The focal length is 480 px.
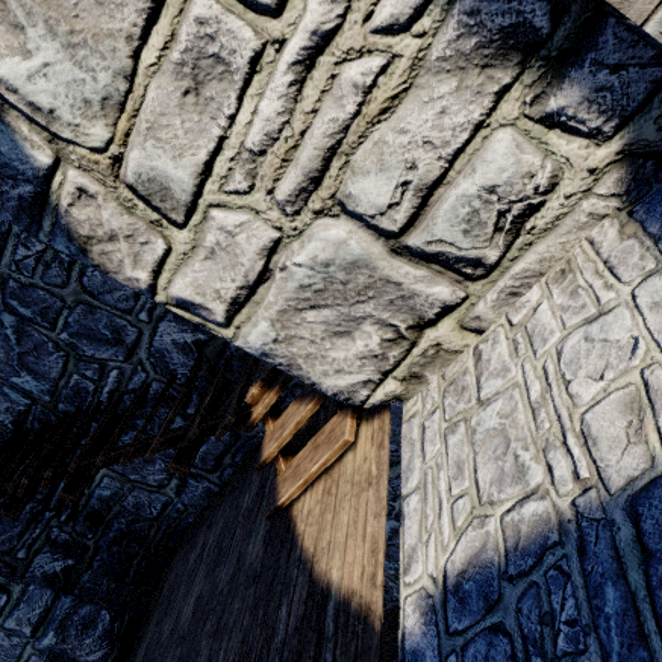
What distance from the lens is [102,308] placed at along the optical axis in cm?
485

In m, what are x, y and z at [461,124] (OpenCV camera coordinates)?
(0.51, -0.82, 1.86)

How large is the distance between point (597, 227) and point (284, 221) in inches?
53.5

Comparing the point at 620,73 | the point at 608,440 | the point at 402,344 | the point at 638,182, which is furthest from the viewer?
the point at 402,344

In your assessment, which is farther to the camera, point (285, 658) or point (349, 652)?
point (285, 658)

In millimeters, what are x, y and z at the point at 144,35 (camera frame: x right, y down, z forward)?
(-739, -1176, 1797)

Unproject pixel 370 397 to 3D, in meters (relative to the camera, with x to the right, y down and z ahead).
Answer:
(0.22, 0.37, 2.85)

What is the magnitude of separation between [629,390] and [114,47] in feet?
7.39

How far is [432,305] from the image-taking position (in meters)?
2.40

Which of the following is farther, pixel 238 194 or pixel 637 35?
pixel 238 194

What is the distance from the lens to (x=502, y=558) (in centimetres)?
170

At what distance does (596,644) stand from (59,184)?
265cm

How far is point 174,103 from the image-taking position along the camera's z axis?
195 centimetres

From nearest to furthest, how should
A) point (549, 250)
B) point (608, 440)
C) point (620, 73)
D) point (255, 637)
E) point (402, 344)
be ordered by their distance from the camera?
1. point (608, 440)
2. point (620, 73)
3. point (549, 250)
4. point (402, 344)
5. point (255, 637)

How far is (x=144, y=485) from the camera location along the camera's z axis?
22.0 ft

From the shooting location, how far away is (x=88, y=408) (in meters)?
5.86

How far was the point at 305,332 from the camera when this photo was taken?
103 inches

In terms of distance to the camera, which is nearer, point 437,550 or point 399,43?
point 399,43

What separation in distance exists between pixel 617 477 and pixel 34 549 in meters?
7.52

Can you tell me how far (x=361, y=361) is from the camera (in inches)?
106

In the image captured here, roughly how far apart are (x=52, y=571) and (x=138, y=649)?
5.49ft

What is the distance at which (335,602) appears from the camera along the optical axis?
98.4 inches

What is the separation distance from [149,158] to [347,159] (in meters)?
0.91
